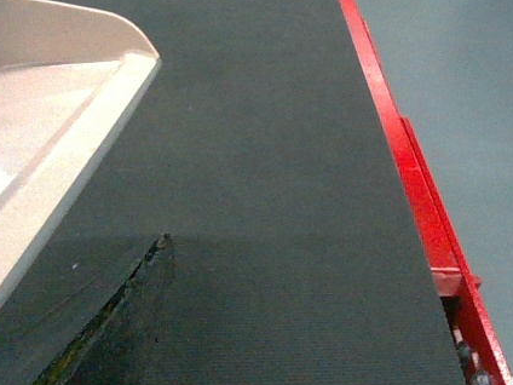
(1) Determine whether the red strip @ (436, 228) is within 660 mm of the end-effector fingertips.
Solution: Yep
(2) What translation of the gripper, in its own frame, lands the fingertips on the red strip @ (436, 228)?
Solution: Right: 96 mm, then down: 243 mm, then forward: 277 mm
